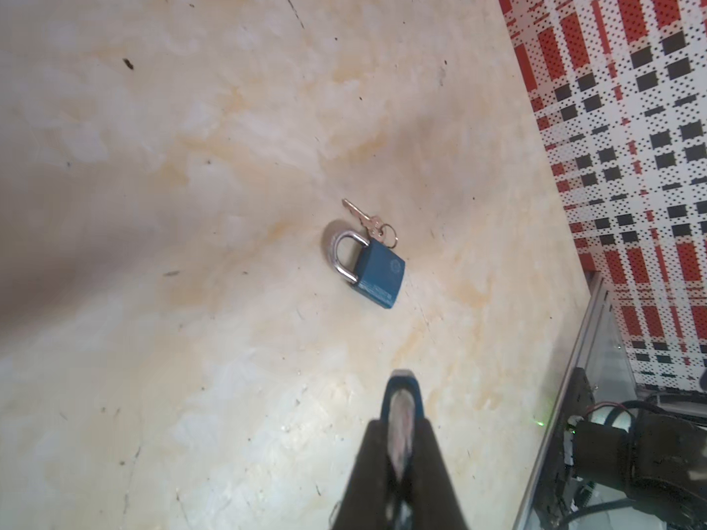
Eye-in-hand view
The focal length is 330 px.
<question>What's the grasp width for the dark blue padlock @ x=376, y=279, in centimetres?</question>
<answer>3.5cm</answer>
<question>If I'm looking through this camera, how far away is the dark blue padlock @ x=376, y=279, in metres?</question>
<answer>0.232m</answer>
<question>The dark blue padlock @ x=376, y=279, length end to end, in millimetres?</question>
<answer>57mm</answer>
